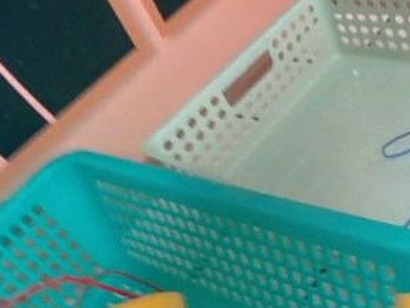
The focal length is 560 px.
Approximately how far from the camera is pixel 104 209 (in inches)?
18.05

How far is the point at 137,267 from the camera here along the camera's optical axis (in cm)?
47.3

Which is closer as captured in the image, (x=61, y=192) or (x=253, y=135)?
(x=61, y=192)

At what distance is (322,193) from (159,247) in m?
0.135

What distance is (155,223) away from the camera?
0.416 m

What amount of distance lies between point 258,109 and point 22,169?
0.698ft

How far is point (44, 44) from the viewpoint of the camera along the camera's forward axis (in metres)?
0.486

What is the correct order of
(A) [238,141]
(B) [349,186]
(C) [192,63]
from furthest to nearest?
1. (C) [192,63]
2. (A) [238,141]
3. (B) [349,186]

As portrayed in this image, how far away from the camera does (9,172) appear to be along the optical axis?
0.485 m

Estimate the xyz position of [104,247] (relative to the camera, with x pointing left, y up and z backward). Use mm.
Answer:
(80, -75, -478)

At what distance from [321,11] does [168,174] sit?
0.273 meters

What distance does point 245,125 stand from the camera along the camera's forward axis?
52.5 centimetres

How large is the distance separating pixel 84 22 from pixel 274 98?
0.188 metres

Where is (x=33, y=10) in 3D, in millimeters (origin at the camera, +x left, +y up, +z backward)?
(140, 118, -475)

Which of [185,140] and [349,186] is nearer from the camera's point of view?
[349,186]

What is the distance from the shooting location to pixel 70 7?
1.628ft

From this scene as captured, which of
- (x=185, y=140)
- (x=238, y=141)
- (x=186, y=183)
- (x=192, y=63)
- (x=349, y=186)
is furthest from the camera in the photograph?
(x=192, y=63)

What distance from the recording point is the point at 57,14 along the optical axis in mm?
489

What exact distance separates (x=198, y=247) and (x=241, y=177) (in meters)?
0.131

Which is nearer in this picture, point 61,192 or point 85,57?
point 61,192

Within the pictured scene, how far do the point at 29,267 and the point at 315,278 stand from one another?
235 millimetres

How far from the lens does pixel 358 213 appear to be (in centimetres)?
42.0

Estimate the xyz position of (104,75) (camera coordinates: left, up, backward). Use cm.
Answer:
(9.1, 7.3, -53.0)
